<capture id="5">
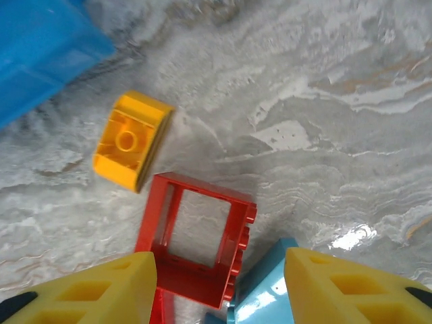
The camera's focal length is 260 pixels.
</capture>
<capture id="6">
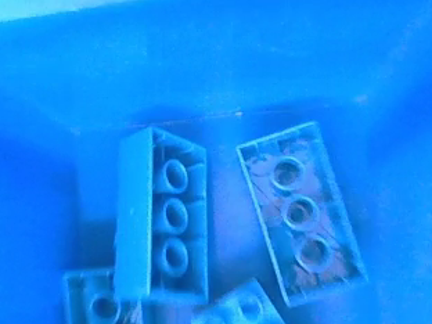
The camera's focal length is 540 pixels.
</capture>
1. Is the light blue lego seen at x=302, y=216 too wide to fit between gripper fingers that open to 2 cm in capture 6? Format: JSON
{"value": true}
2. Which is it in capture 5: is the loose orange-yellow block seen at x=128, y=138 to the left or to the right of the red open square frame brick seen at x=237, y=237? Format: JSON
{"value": "left"}
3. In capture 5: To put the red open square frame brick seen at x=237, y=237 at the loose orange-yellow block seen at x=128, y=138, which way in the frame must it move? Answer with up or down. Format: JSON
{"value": "up"}
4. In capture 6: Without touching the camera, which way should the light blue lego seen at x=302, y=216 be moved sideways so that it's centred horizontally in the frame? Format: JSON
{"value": "left"}
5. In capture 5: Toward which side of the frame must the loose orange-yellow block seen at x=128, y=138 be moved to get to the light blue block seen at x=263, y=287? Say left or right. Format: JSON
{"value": "right"}
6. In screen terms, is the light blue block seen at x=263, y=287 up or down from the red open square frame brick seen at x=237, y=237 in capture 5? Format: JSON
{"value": "down"}
